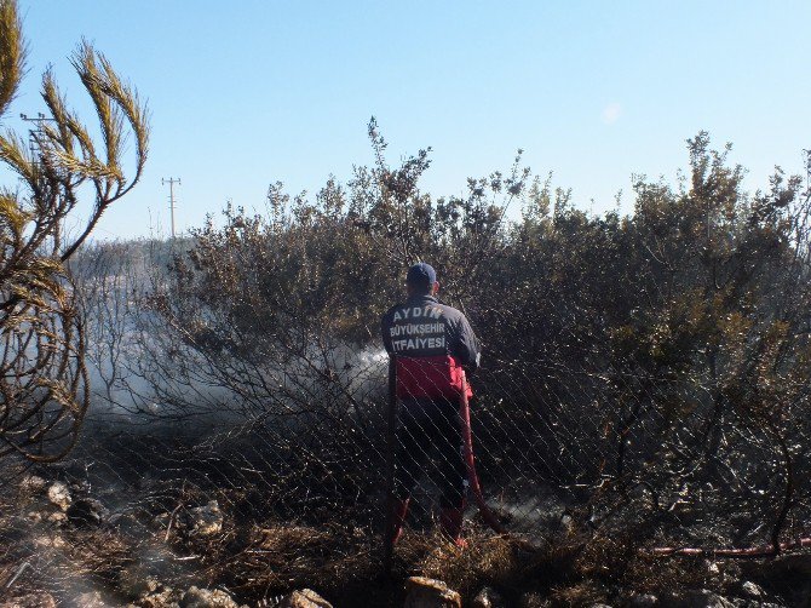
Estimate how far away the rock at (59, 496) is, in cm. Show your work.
Edge pixels: (48, 487), (71, 503)
Real size ≈ 20.0 cm
Size in the image = √((71 - 48)² + (503 - 487)²) = 28 px
Focal length ≈ 740 px
Depth = focal length · real size / size in the image = 740 · 20.0 / 28 = 528.6 cm
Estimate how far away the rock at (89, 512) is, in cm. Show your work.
Edge pixels: (66, 513), (107, 513)
Real size ≈ 28.7 cm
Size in the image = 107 - 66 = 41 px
Depth = focal length · real size / size in the image = 740 · 28.7 / 41 = 518.0 cm
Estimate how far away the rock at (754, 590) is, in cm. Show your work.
Edge pixels: (741, 584), (765, 596)
Real size ≈ 13.2 cm
Size in the image = √((765 - 741)² + (596 - 584)²) = 27 px
Depth = focal length · real size / size in the image = 740 · 13.2 / 27 = 361.8 cm
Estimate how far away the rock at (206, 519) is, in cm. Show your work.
Edge pixels: (209, 501), (208, 534)
Real size ≈ 20.8 cm
Size in the image = √((209 - 208)² + (534 - 501)²) = 33 px
Depth = focal length · real size / size in the image = 740 · 20.8 / 33 = 466.4 cm
